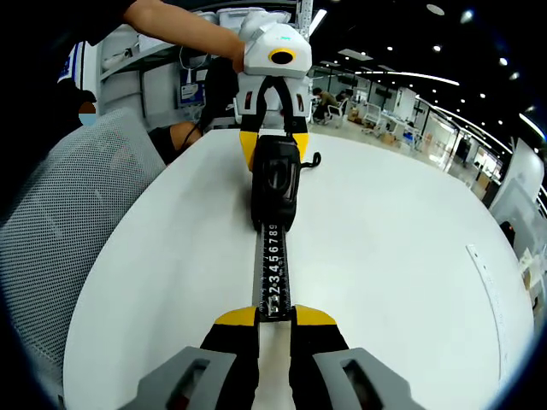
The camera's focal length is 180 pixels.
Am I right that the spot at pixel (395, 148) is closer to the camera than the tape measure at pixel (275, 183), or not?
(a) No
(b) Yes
(a) No
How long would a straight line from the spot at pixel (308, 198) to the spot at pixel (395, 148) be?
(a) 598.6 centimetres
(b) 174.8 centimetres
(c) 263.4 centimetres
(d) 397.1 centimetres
(d) 397.1 centimetres
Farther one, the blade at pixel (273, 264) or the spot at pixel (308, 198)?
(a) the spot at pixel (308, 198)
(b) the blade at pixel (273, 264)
(a) the spot at pixel (308, 198)
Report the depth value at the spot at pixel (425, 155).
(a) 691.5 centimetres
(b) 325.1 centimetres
(b) 325.1 centimetres
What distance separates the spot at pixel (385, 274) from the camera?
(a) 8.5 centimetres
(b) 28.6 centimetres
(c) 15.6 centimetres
(c) 15.6 centimetres
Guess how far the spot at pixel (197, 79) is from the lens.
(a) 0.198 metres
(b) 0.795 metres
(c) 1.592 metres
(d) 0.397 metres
(c) 1.592 metres
